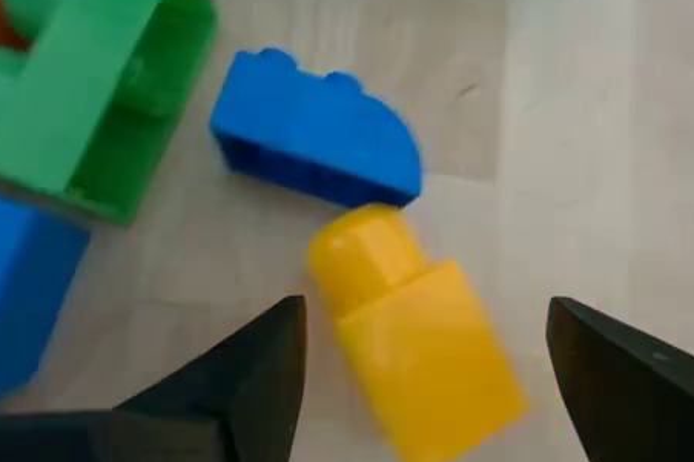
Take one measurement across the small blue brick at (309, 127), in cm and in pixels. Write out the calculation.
Real size ≈ 4.4 cm
Edges: (219, 98), (419, 163)
Size in pixels = sqrt((419 - 219)^2 + (163 - 98)^2) = 210 px
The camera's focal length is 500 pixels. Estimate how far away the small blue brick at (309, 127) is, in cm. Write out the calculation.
Distance = focal length * real size / size in pixels = 500 * 4.4 / 210 = 10.5 cm
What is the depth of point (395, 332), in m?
0.101
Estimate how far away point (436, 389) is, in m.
0.100
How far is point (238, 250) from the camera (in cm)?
12.9
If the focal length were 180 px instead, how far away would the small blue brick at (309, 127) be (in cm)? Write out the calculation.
Distance = focal length * real size / size in pixels = 180 * 4.4 / 210 = 3.8 cm
